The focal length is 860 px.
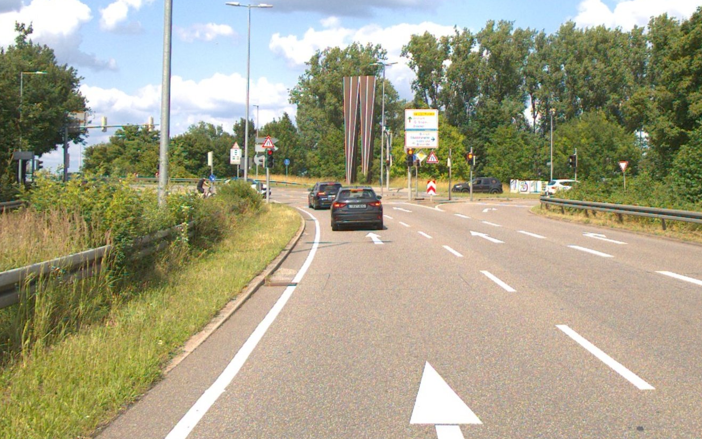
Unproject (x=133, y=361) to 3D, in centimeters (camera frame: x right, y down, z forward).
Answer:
(-172, 107, 698)

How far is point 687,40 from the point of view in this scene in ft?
147

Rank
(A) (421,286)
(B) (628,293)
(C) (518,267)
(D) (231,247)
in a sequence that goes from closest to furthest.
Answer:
1. (B) (628,293)
2. (A) (421,286)
3. (C) (518,267)
4. (D) (231,247)

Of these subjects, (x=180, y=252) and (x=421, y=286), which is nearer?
(x=421, y=286)

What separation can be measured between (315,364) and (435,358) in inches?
42.6

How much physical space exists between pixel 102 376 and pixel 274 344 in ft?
7.72

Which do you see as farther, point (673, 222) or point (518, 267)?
point (673, 222)

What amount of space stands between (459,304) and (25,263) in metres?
5.32

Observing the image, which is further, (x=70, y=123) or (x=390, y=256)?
(x=70, y=123)

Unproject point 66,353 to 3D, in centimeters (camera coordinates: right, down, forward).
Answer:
(-232, 104, 723)

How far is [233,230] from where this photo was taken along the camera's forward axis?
22.5m

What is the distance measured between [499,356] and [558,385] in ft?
3.31

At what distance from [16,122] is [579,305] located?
139ft

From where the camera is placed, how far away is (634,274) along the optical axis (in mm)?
14547

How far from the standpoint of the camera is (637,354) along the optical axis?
775cm

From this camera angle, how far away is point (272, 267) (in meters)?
15.3

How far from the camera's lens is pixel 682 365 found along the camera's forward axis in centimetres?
725

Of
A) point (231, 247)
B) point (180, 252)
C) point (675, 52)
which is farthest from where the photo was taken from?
point (675, 52)

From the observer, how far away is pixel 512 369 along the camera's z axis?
7172 mm

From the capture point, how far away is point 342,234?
2630 cm

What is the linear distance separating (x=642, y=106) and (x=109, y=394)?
44.6 m

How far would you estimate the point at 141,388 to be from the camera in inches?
251

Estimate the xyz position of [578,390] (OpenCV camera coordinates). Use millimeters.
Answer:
(1752, 1252, 6567)
